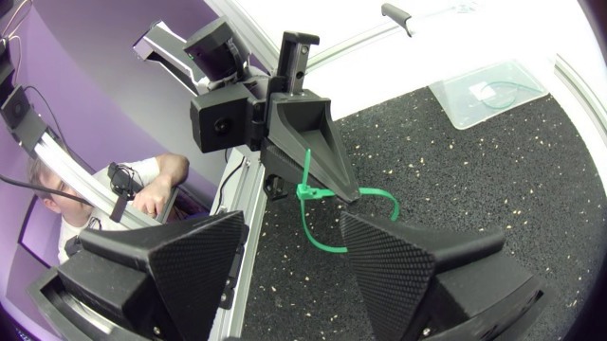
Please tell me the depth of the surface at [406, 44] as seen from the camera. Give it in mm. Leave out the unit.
484
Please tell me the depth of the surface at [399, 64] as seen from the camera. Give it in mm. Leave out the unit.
449
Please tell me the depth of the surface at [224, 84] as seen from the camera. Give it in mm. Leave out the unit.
210
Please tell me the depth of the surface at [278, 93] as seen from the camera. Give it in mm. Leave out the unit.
158
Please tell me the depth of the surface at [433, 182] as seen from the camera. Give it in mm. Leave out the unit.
239
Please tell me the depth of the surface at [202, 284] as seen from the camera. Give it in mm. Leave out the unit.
66
